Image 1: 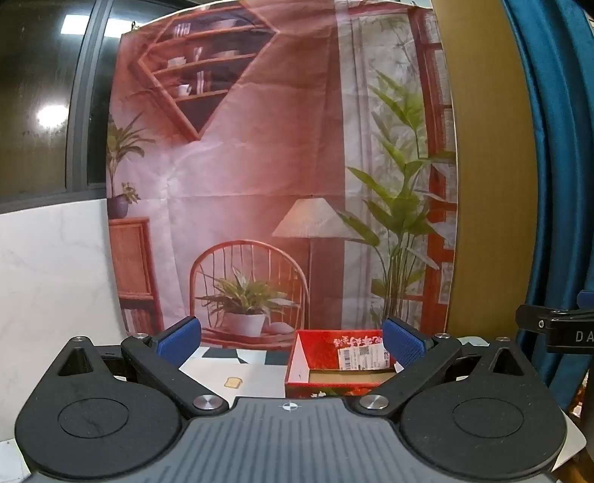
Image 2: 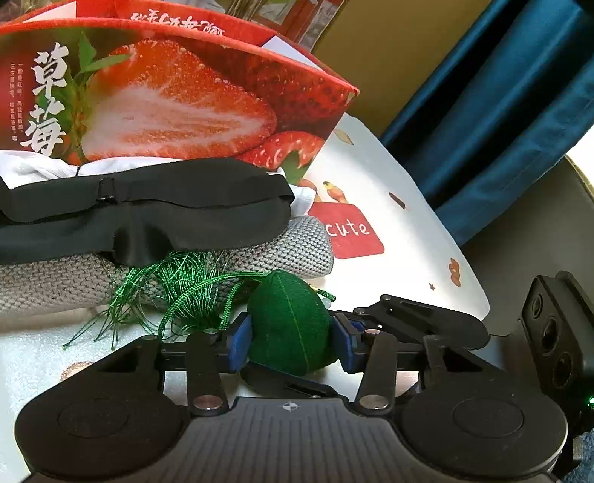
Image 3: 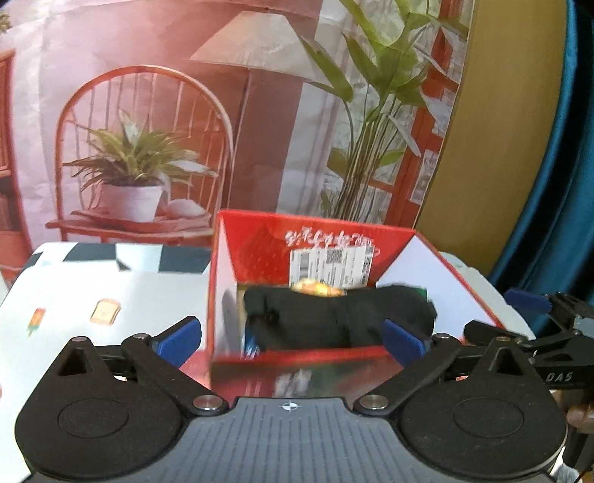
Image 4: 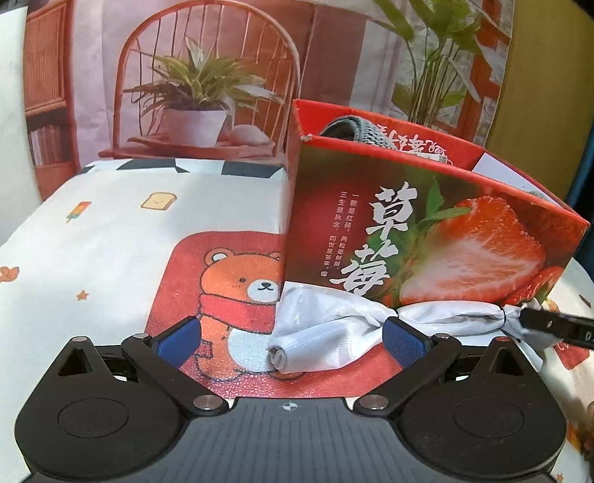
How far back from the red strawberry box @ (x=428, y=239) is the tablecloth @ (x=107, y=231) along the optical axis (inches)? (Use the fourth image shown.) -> 3.4 inches.
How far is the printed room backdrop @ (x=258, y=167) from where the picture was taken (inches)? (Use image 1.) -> 31.5 inches.
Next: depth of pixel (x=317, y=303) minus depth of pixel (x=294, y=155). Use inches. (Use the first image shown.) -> 4.9 inches.
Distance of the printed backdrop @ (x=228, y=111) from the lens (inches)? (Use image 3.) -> 19.3 inches.
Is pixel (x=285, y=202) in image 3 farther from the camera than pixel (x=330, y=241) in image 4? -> Yes.
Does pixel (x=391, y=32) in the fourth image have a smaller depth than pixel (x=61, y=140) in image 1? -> Yes.
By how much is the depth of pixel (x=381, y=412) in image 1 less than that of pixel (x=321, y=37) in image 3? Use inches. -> 15.3 inches.
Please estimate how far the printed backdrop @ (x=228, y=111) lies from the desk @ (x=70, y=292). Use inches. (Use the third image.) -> 16.6 inches.
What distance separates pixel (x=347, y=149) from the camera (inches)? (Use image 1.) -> 30.9 inches.
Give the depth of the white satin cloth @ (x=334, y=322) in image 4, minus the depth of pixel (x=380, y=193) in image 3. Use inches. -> -19.4 inches.
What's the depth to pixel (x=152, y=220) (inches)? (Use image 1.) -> 33.0 inches.
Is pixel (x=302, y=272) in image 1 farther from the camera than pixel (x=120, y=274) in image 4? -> Yes.
